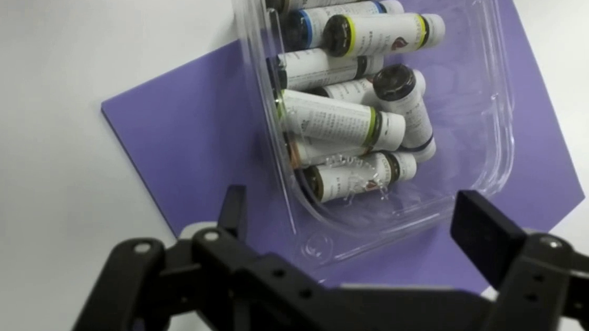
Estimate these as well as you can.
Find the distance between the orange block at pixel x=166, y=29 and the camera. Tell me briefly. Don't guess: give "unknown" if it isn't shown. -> unknown
In this image, which is closer: point x=536, y=90 or point x=100, y=161? Tell me briefly. -> That's point x=100, y=161.
Do you have the container in sight? Reply YES or NO. -> YES
